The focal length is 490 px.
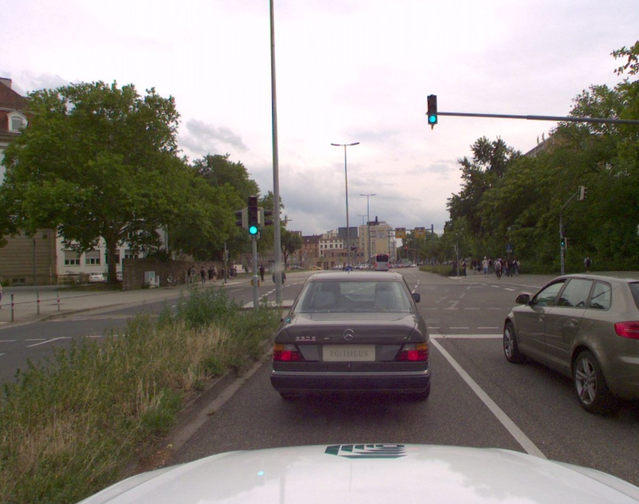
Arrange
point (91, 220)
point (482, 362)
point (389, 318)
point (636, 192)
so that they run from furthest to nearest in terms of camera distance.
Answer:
point (91, 220) > point (636, 192) > point (482, 362) > point (389, 318)

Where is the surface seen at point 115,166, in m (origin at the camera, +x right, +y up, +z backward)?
(-13.65, 5.71, -34.46)

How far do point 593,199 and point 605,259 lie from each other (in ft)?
16.3

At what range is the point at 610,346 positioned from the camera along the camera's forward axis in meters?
4.40

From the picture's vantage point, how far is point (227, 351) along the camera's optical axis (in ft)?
22.8

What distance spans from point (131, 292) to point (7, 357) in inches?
1007

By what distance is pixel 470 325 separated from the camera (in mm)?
11636

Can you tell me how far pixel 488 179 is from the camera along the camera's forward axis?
218 ft

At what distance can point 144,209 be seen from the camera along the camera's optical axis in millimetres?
38204

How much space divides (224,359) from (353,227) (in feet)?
125

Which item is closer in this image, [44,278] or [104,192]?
[104,192]

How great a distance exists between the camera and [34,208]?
32263 millimetres

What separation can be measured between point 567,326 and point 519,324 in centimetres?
178

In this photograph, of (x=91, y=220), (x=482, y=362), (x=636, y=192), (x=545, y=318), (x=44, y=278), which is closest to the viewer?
(x=545, y=318)

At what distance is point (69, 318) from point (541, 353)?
56.1 feet

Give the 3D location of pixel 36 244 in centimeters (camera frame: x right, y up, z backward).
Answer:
(-2686, 66, -4917)

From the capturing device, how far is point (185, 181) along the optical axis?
42617 millimetres

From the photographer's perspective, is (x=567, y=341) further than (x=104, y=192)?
No

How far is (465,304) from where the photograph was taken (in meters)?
17.0

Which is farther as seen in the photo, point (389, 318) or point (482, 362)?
point (482, 362)

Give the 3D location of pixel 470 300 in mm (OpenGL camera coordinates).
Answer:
(6019, -1890, -18653)

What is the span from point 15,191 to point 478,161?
52.7 metres

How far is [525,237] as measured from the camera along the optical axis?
152 feet
